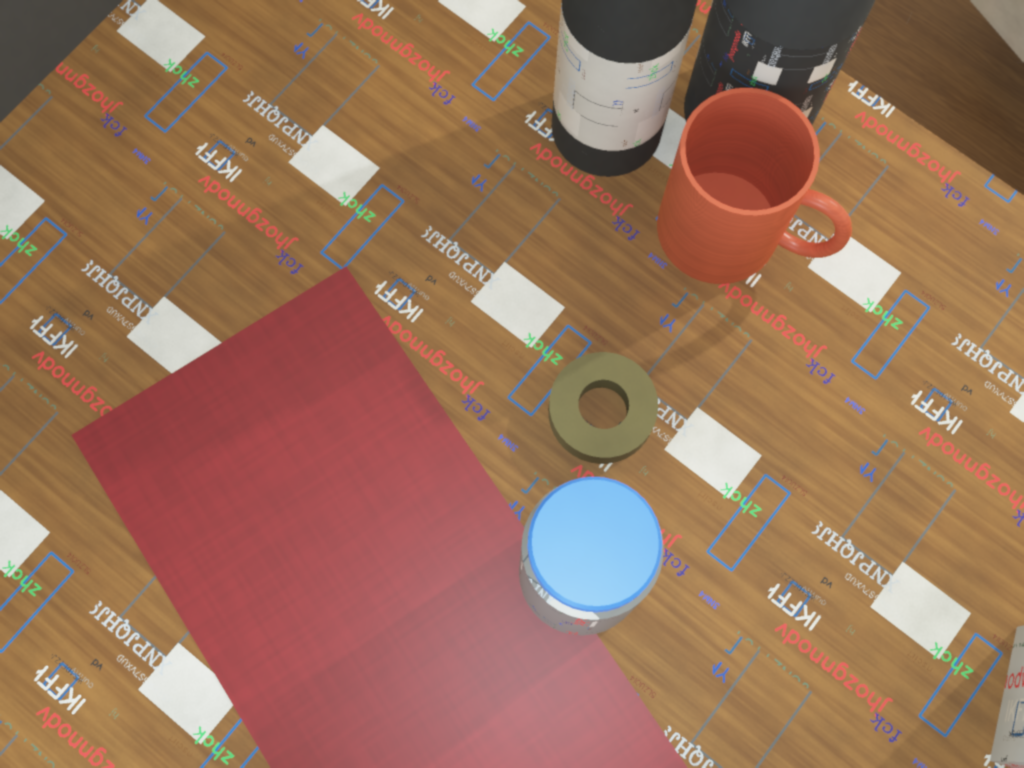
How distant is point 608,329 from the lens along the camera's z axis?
839mm

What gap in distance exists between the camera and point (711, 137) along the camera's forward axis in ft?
2.660

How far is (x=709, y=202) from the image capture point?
74.1cm

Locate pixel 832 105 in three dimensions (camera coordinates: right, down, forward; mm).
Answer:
(220, -191, 884)

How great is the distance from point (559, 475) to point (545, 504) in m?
0.137

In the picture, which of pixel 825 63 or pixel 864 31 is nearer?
pixel 825 63

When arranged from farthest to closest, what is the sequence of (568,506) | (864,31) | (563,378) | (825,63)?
(864,31) > (563,378) > (825,63) > (568,506)

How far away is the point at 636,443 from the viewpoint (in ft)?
2.623

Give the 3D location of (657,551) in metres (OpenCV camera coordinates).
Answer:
(0.076, 0.087, 0.671)

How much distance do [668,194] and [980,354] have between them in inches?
9.14

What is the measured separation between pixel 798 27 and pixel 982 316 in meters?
0.258

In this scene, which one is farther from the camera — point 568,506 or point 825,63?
point 825,63

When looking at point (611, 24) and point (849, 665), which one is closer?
point (611, 24)

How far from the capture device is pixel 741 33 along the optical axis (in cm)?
73.2

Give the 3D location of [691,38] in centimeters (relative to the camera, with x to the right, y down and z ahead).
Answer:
(12.5, -24.1, 89.7)

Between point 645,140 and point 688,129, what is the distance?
0.080 m

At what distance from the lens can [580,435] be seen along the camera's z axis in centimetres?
80.0

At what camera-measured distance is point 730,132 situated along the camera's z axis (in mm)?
809

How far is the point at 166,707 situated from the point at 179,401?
0.623ft

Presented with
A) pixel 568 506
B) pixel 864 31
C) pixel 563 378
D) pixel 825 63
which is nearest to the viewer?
pixel 568 506

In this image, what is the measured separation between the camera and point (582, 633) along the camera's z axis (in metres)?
0.767

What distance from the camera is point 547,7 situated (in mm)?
903

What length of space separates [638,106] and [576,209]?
4.14 inches
